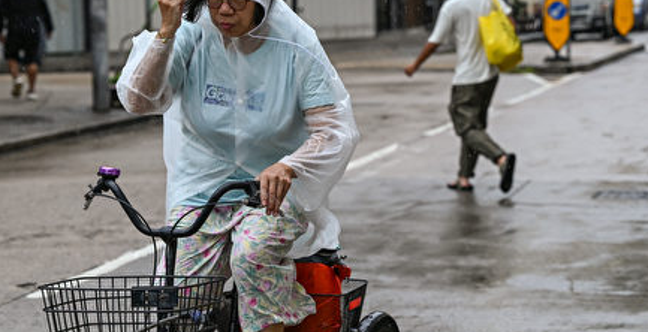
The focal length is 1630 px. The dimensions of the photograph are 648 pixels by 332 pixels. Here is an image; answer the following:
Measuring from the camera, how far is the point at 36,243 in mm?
10179

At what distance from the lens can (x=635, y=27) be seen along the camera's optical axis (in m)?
47.7

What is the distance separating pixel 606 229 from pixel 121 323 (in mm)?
6869

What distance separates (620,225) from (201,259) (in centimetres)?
647

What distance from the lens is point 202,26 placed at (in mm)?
4607

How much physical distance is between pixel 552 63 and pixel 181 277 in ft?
79.7

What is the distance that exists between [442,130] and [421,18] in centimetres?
3039

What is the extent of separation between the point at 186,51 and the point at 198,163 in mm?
324

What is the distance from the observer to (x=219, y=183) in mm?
4612

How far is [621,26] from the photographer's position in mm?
36444

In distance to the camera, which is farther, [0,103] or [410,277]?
[0,103]

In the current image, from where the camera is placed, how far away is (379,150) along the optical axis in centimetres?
1545

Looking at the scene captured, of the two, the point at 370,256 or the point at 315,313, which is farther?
the point at 370,256

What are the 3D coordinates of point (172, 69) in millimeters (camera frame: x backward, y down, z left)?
(-4559, -271, 424)

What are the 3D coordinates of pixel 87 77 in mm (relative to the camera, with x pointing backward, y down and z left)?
(-28219, -1548, 4110)

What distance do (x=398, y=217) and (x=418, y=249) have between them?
134 cm

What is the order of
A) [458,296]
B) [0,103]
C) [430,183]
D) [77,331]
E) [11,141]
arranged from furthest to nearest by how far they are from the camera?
[0,103] → [11,141] → [430,183] → [458,296] → [77,331]

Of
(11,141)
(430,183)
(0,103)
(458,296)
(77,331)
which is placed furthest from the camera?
(0,103)

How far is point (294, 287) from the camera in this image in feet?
14.9

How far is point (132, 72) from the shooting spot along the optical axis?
177 inches

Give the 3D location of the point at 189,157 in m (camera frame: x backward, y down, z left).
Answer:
(-4.67, -0.02, 0.39)

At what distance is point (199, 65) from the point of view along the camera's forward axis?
4.60 m

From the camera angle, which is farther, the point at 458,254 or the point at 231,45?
the point at 458,254
